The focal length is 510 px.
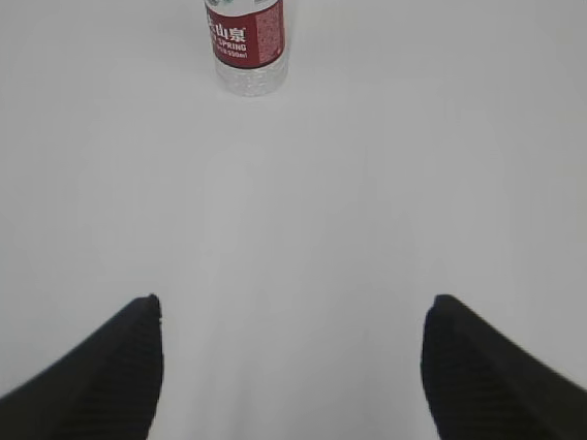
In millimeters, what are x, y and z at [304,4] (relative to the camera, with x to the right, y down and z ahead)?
(11, -213, 497)

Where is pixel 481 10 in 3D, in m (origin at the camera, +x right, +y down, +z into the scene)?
(0.182, -0.203, 0.492)

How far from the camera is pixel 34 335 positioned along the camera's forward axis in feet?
1.071

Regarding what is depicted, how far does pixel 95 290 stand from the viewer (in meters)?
0.342

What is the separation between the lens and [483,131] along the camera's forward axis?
16.33 inches

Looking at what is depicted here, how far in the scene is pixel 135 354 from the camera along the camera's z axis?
0.326 feet

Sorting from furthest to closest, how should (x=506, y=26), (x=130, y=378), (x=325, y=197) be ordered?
(x=506, y=26) > (x=325, y=197) > (x=130, y=378)

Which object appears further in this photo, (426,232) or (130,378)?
(426,232)

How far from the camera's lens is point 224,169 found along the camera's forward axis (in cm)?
39.4

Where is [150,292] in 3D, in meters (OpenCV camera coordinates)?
(-0.095, 0.049, 0.341)

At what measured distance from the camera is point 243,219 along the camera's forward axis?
0.371 meters

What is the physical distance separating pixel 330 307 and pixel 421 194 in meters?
0.115

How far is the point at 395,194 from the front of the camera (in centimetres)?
38.3

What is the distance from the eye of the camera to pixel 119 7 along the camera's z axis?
49.1 centimetres

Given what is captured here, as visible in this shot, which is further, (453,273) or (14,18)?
(14,18)

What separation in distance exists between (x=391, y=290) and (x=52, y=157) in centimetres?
27.8

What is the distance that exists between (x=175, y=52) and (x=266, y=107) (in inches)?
4.25

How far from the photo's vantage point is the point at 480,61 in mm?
456

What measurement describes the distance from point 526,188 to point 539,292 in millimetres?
86

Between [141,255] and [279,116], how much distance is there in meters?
0.162

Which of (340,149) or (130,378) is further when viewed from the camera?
(340,149)

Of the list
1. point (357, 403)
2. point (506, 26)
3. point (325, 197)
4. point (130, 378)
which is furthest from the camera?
point (506, 26)

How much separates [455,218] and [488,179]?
0.155 ft
